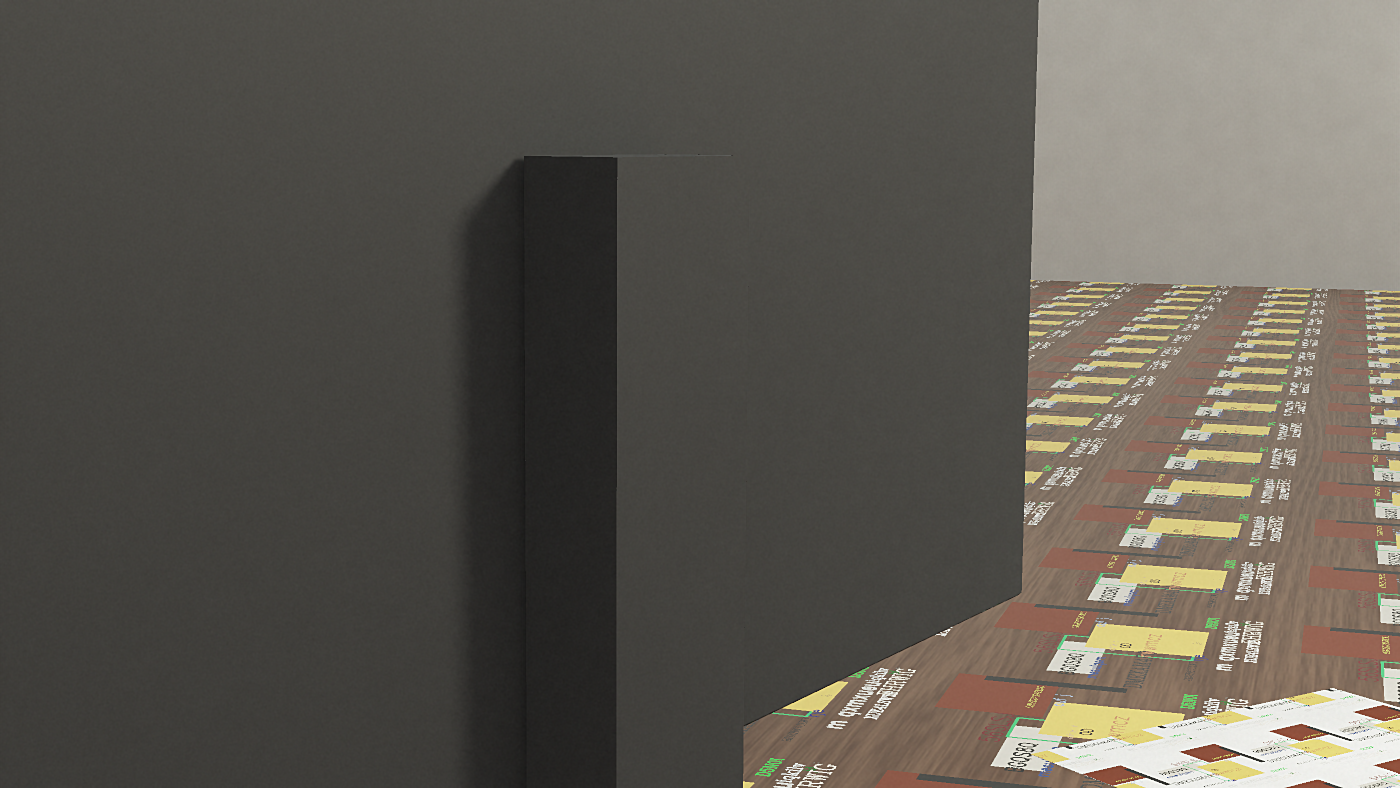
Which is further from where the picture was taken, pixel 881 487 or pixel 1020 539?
pixel 1020 539

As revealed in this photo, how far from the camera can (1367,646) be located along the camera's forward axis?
3.684ft

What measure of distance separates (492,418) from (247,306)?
3.13 inches

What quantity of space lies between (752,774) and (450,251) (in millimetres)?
516

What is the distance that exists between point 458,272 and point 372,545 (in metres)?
0.061

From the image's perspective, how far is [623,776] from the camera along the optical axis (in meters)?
0.446

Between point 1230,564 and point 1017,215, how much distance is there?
72.6cm

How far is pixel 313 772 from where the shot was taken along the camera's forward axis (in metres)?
0.399

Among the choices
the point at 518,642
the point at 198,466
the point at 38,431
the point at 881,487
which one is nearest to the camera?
the point at 38,431

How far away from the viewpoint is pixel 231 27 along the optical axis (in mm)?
365

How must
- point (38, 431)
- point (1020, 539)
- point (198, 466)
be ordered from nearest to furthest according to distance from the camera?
1. point (38, 431)
2. point (198, 466)
3. point (1020, 539)

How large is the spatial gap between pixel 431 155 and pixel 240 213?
56 millimetres

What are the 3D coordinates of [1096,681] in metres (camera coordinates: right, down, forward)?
(0.208, 0.151, 1.047)

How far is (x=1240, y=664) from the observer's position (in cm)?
108.3

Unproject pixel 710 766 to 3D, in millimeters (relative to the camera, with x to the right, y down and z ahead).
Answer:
(3, 89, 478)

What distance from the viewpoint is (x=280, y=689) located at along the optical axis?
38.9 cm

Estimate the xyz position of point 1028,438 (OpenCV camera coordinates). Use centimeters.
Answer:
(30.9, 4.2, 187.6)

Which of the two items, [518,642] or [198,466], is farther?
[518,642]

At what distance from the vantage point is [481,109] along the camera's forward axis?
42.8 centimetres

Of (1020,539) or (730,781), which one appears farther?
(1020,539)

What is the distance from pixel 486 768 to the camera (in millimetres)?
447

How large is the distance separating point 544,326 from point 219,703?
0.372 ft

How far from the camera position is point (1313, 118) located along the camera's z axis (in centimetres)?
368.5
